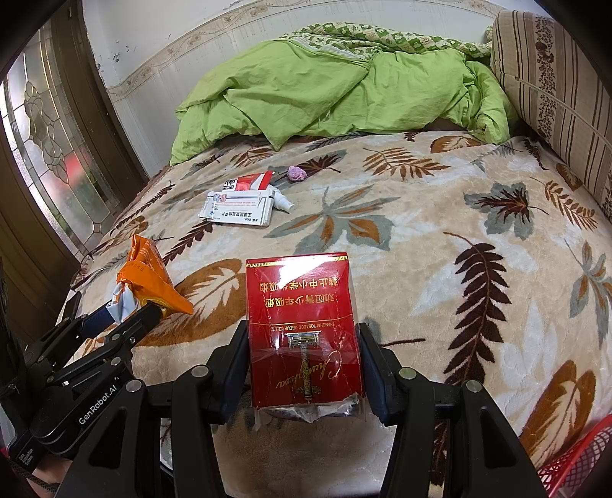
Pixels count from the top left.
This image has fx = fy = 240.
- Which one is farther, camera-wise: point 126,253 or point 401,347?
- I think point 126,253.
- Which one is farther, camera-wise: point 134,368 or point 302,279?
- I think point 134,368.
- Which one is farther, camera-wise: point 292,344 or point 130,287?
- I think point 130,287.
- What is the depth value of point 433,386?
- It's 0.069 m away.
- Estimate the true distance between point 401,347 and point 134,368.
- I'd say 0.266 m.
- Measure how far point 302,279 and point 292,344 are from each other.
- About 0.032 m, straight-line.
